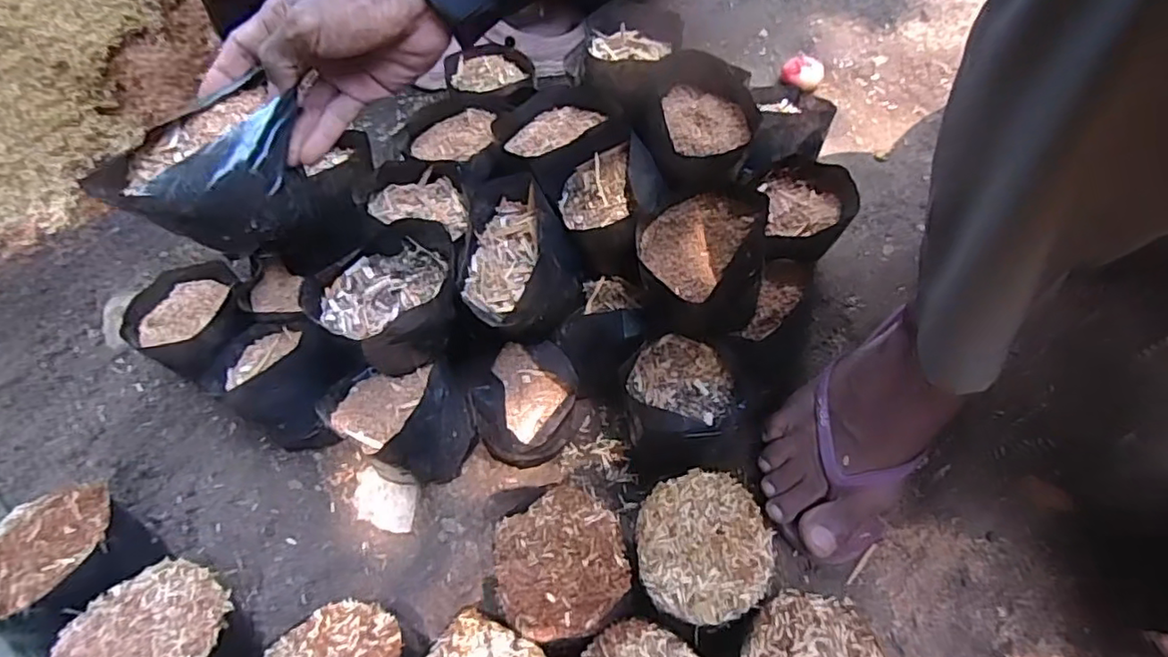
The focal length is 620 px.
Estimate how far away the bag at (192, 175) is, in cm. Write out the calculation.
Edge pixels: (103, 201), (296, 90)
True size ≈ 13.8 cm
Size in the image = √((296 − 103)² + (201 − 90)²) = 223 px
Distance = focal length × true size / size in the image = 620 × 13.8 / 223 = 38.4 cm
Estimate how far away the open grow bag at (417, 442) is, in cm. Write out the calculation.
Edge pixels: (316, 409), (471, 409)
True size ≈ 13.2 cm
Size in the image = 471 − 316 = 155 px
Distance = focal length × true size / size in the image = 620 × 13.2 / 155 = 52.8 cm
